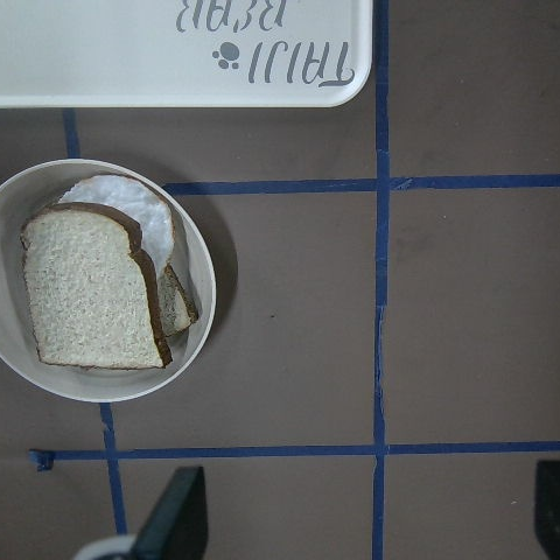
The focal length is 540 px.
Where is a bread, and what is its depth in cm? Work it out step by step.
Location: (89, 274)
Opposite edges: (78, 202), (106, 367)
Span in pixels = √((106 - 78)² + (367 - 202)²) = 167 px
Real span ≈ 13.6 cm
Distance from the camera = focal length × real span / span in pixels = 540 × 13.6 / 167 = 44.0 cm
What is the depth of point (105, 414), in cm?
48.7
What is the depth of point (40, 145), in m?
0.430
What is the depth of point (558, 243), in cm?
44.6
